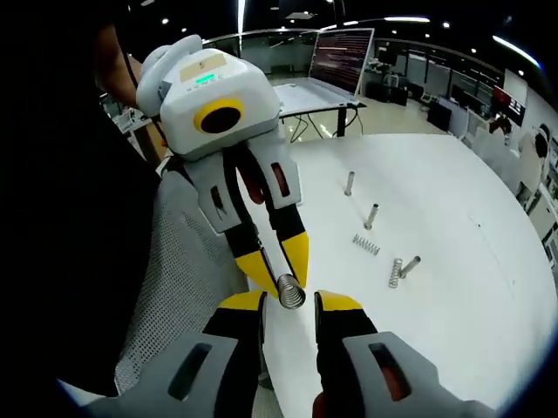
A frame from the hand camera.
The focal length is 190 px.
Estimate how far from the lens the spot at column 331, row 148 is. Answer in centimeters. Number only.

53.2

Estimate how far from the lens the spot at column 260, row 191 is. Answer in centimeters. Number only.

15.7

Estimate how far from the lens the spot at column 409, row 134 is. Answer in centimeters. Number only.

62.3

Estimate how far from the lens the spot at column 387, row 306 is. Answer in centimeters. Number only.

22.7

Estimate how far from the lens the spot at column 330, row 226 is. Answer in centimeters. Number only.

33.8

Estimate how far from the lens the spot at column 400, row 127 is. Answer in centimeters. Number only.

252.5

